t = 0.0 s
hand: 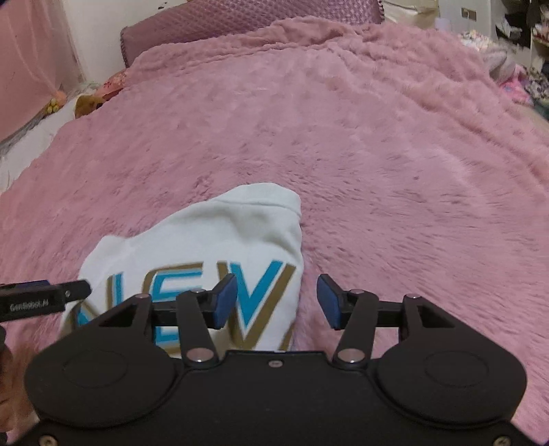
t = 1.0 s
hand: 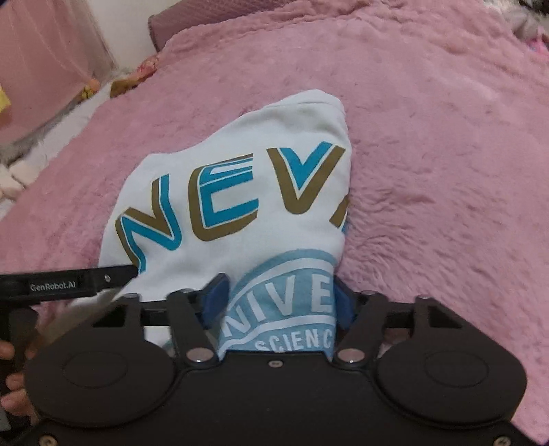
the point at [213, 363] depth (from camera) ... 5.6 cm
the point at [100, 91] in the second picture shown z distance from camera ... 123.1 cm
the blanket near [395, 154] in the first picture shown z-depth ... 29.8 cm
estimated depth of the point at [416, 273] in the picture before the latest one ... 18.2 cm
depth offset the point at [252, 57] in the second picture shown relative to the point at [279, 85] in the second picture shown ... 22.3 cm
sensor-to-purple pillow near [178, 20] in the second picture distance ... 149.0 cm
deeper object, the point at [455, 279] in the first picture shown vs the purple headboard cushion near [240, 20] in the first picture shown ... The purple headboard cushion near [240, 20] in the first picture shown
